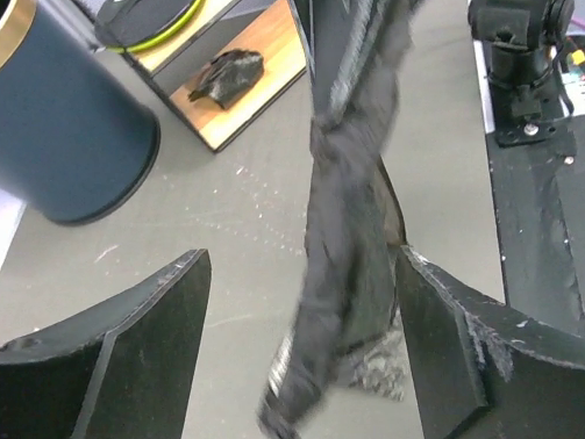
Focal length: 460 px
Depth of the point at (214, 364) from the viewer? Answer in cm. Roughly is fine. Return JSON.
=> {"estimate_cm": 51}
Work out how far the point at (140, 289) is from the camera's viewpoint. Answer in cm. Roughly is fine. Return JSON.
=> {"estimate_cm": 11}
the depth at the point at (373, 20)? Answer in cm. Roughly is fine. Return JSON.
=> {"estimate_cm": 14}
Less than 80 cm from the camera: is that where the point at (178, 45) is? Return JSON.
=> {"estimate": true}
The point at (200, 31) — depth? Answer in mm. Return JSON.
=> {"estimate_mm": 519}
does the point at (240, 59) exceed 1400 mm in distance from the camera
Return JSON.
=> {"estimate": false}
